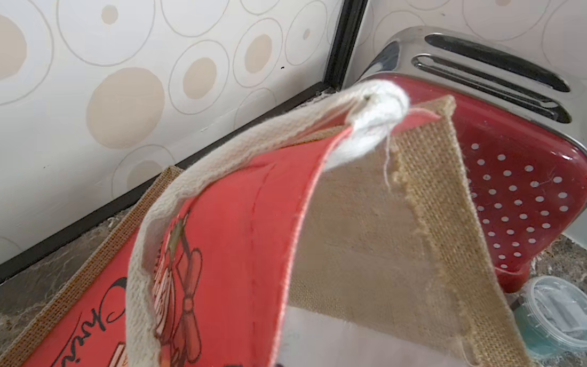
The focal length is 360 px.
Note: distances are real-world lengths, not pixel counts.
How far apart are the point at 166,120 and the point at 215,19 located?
0.142 meters

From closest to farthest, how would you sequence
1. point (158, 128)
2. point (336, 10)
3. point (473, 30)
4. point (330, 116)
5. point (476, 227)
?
point (330, 116) → point (476, 227) → point (158, 128) → point (473, 30) → point (336, 10)

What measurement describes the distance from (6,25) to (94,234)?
8.97 inches

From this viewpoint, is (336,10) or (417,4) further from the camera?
(336,10)

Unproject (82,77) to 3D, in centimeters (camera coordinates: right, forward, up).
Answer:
(-22.5, 35.5, 10.6)

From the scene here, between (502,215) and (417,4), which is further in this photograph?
(417,4)

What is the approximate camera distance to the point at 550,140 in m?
0.348

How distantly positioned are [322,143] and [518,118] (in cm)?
32.1

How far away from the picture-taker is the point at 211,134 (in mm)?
569

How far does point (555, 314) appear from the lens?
1.276 feet

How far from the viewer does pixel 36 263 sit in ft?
1.228

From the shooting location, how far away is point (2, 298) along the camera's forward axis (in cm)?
34.4

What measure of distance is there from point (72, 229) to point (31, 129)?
0.132m

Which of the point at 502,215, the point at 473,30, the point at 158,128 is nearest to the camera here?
the point at 502,215

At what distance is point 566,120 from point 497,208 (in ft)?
0.314

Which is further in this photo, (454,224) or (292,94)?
(292,94)

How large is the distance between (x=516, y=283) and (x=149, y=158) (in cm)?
47.9

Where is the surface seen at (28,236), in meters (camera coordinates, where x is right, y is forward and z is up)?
(-0.322, 0.399, -0.060)

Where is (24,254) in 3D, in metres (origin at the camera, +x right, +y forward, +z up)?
(-0.325, 0.396, -0.080)

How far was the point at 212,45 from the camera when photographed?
47.1cm

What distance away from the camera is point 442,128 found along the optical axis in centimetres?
16.2

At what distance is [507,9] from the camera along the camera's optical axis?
1.740 ft

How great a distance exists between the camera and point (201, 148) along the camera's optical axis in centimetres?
56.9
